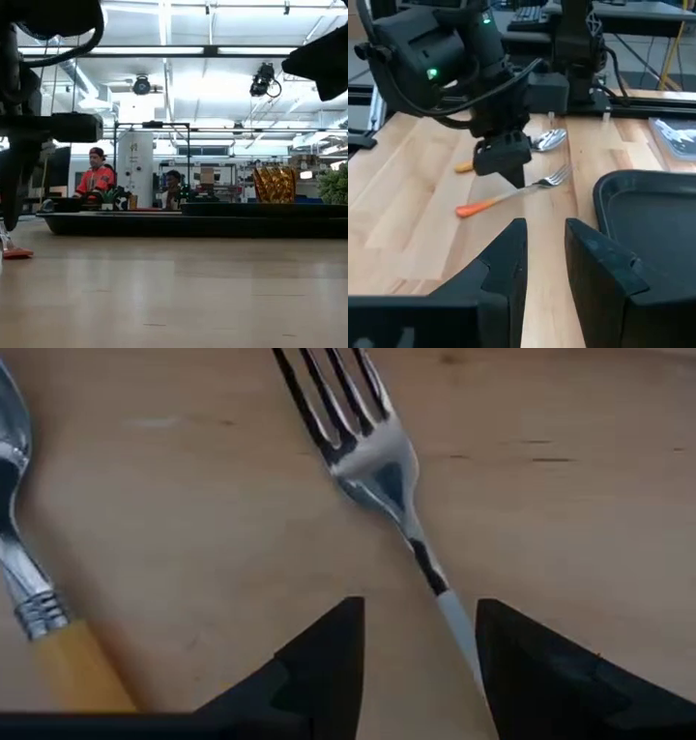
true distance the fork at (354,437) to the spot at pixel (624,545) ... 74 millimetres
spatial distance the spot at pixel (288,518) to the spot at pixel (293,653) ... 52 millimetres
farther from lens, the spot at pixel (293,653) or the spot at pixel (203,356) ... the spot at pixel (203,356)
the spot at pixel (203,356) distance from the spot at pixel (226,655) ... 75 millimetres
depth to the spot at pixel (226,655) ... 125 millimetres
real distance the spot at pixel (9,398) to the spot at pixel (82,356) ... 20 millimetres
measured depth of the fork at (354,437) ... 118 millimetres
camera range to the spot at pixel (82,356) ... 122 millimetres
